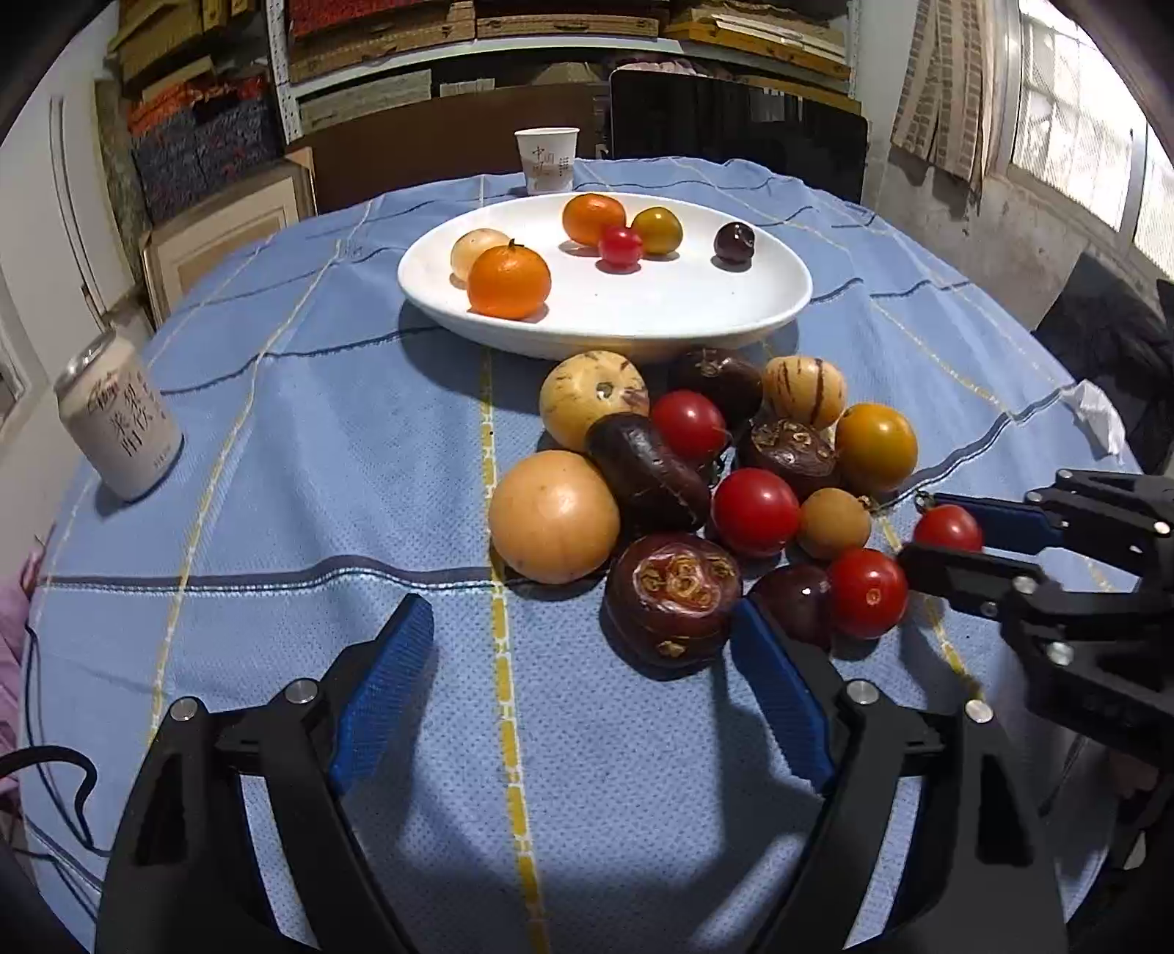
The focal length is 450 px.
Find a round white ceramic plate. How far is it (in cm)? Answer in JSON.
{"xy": [682, 299], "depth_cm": 25.4}
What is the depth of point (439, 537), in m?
0.158
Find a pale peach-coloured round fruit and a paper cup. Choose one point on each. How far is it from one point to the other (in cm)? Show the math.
Pale peach-coloured round fruit: pixel (552, 511), depth ≈ 13.3 cm
Paper cup: pixel (548, 150), depth ≈ 39.4 cm
Gap across the image ≈ 37.2 cm
Depth gap = 39.4 - 13.3 = 26.1 cm
Total distance = √(gap across the image² + depth gap²) = √(37.2² + 26.1²) = 45.4 cm
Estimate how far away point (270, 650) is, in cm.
12.6
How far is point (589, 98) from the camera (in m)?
0.946
